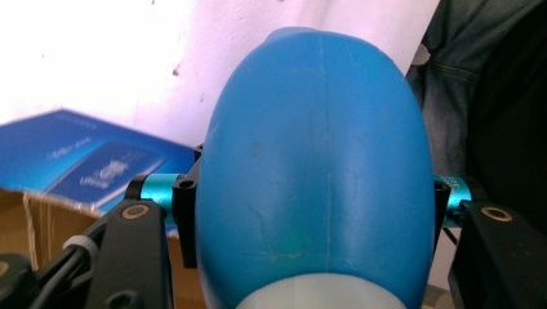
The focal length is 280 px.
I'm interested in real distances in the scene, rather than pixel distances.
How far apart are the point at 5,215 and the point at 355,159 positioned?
318mm

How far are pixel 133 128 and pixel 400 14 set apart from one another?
1.115 ft

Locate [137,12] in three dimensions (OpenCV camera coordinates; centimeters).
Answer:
(-14.9, -15.6, 30.5)

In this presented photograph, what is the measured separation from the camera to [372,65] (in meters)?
0.079

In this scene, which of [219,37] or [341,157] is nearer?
[341,157]

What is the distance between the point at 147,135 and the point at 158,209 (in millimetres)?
306

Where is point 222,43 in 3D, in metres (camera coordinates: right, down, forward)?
(-0.057, -0.126, 0.314)

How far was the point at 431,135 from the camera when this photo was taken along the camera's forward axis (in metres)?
0.412

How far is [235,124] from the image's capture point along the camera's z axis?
7.4cm

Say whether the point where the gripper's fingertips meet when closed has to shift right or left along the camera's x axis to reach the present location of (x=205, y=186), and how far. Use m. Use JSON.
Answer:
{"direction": "left", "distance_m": 0.027}

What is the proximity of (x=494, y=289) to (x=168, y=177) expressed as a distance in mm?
93

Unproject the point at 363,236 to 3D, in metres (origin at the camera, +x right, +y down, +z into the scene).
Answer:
(0.020, 0.019, 0.064)

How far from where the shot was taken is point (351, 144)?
0.225 feet

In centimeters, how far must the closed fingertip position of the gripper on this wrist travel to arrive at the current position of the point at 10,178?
22.8

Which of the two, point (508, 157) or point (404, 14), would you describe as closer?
point (404, 14)

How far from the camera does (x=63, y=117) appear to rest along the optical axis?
12.68 inches

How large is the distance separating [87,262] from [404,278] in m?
0.077

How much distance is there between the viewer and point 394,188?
0.068 meters

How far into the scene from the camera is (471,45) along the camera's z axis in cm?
39.5

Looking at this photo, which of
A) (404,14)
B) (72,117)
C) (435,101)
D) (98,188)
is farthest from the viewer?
(435,101)

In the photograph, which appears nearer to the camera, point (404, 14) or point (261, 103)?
point (261, 103)

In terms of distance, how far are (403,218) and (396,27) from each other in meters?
0.301

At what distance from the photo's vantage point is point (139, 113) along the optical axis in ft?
1.137

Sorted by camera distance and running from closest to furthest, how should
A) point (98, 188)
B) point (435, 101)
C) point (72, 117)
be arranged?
point (98, 188)
point (72, 117)
point (435, 101)

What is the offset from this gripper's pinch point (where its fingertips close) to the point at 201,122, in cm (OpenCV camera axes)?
(-9.9, -4.7, 23.6)

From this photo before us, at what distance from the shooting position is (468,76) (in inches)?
15.97

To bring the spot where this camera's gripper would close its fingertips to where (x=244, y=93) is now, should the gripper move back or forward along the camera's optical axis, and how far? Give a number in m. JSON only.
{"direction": "back", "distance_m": 0.036}
